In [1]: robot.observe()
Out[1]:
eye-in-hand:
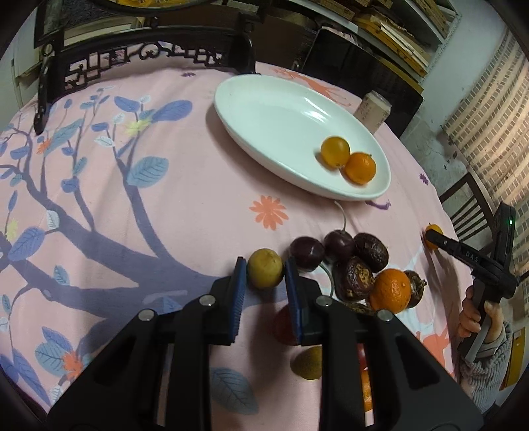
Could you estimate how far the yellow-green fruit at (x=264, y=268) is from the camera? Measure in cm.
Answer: ~12 centimeters
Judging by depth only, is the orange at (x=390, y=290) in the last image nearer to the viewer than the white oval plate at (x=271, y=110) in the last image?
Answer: yes
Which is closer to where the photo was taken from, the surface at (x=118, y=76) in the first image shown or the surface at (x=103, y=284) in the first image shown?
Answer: the surface at (x=103, y=284) in the first image shown
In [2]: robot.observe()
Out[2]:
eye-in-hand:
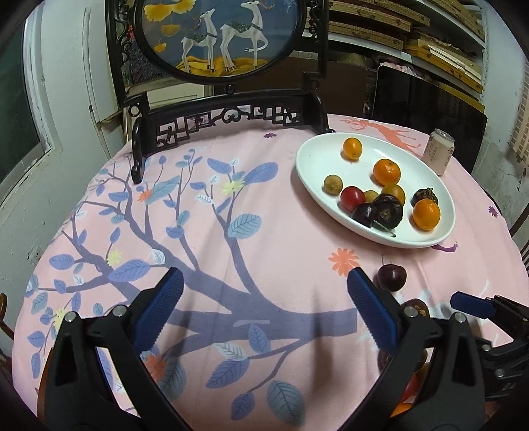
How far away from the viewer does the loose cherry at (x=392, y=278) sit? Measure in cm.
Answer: ~15 centimeters
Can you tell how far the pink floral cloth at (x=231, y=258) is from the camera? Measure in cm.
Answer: ~19 centimeters
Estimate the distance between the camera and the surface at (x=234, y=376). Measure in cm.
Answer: ~11 centimeters
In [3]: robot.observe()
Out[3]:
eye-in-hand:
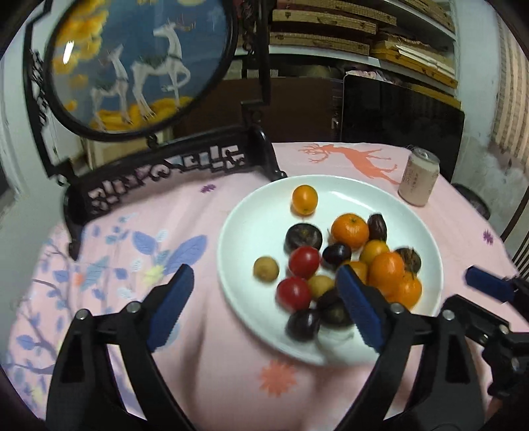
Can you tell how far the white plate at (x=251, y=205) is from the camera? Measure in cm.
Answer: ~26 centimeters
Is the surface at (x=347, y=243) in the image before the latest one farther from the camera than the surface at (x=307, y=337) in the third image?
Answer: yes
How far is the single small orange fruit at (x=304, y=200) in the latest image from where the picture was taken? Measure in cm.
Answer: ~25 centimeters
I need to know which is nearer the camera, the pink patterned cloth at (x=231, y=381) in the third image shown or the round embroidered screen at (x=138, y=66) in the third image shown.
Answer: the pink patterned cloth
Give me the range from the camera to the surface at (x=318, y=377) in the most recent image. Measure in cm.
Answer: ~12 centimeters
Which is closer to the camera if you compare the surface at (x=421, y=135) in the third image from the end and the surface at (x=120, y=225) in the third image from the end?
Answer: the surface at (x=120, y=225) in the third image from the end
